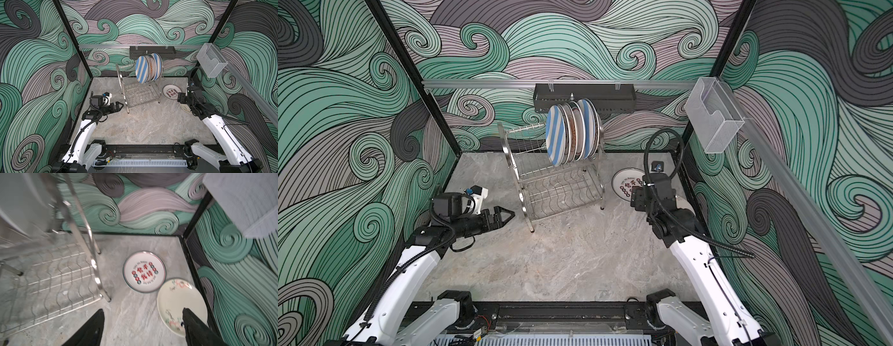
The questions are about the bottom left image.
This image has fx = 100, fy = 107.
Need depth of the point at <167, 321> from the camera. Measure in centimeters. Around 36.3 cm
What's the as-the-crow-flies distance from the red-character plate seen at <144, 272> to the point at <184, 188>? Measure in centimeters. Around 40.2 cm
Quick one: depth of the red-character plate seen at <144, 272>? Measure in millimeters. Around 462 mm
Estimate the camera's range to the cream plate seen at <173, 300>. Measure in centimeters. Around 40.6 cm
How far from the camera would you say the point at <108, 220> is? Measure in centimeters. Around 55.4 cm
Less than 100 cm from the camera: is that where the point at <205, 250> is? Yep
